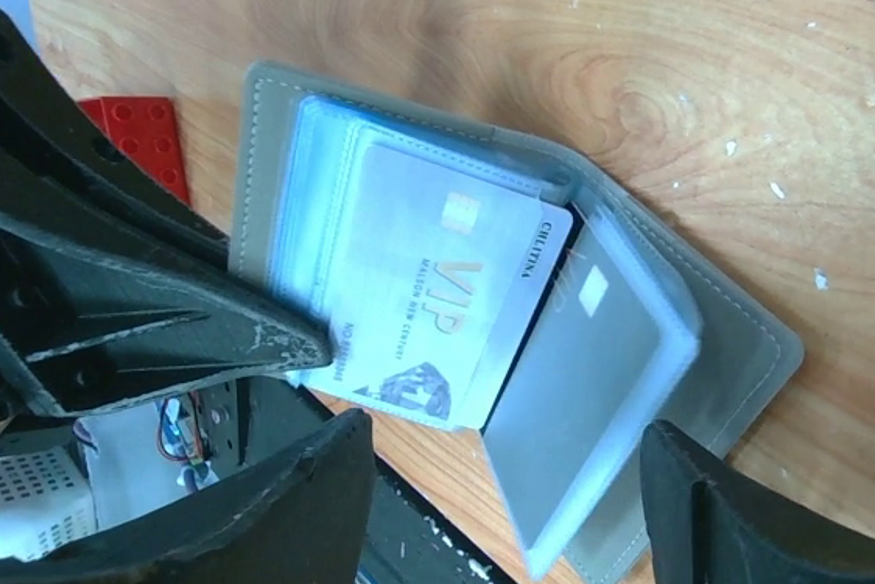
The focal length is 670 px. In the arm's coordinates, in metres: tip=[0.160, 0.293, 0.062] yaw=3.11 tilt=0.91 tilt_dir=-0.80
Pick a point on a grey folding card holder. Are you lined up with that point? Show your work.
Grey folding card holder: at (751, 352)
Where the gripper would land if lowered vertically: (583, 393)
Error right in the image: about 0.036 m
Error up in the image: about 0.014 m
Image right, in the arm's axes = (cos(yaw), sin(yaw)) = (cos(3.11), sin(3.11)) = (-1.000, 0.032)
Image up, in the arm's axes = (-sin(yaw), cos(yaw)) = (-0.032, -1.000)
Move = error right * image right + error up * image up = 0.036 * (-1.000, 0.032) + 0.014 * (-0.032, -1.000) = (-0.036, -0.013) m
Goal = tip + move = (0.160, 0.293) + (-0.036, -0.013) = (0.124, 0.280) m
Distance to move = sqrt((-0.036)^2 + (-0.013)^2) = 0.038 m
Lined up (within 0.02 m)? 0.038 >= 0.02, so no
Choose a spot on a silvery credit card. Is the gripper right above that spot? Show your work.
Silvery credit card: at (439, 262)
Where the gripper would land if lowered vertically: (583, 393)
Error right in the image: about -0.040 m
Error up in the image: about 0.030 m
Image right, in the arm's axes = (cos(yaw), sin(yaw)) = (cos(3.11), sin(3.11)) = (-1.000, 0.032)
Image up, in the arm's axes = (-sin(yaw), cos(yaw)) = (-0.032, -1.000)
Move = error right * image right + error up * image up = -0.040 * (-1.000, 0.032) + 0.030 * (-0.032, -1.000) = (0.039, -0.031) m
Goal = tip + move = (0.160, 0.293) + (0.039, -0.031) = (0.199, 0.262) m
Distance to move = sqrt(0.039^2 + (-0.031)^2) = 0.050 m
Lined up (within 0.02 m)? 0.050 >= 0.02, so no
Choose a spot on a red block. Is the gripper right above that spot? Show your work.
Red block: at (133, 119)
Where the gripper would land if lowered vertically: (583, 393)
Error right in the image: about -0.292 m
Error up in the image: about 0.075 m
Image right, in the arm's axes = (cos(yaw), sin(yaw)) = (cos(3.11), sin(3.11)) = (-1.000, 0.032)
Image up, in the arm's axes = (-sin(yaw), cos(yaw)) = (-0.032, -1.000)
Move = error right * image right + error up * image up = -0.292 * (-1.000, 0.032) + 0.075 * (-0.032, -1.000) = (0.290, -0.084) m
Goal = tip + move = (0.160, 0.293) + (0.290, -0.084) = (0.450, 0.209) m
Distance to move = sqrt(0.290^2 + (-0.084)^2) = 0.302 m
Lined up (within 0.02 m)? 0.302 >= 0.02, so no
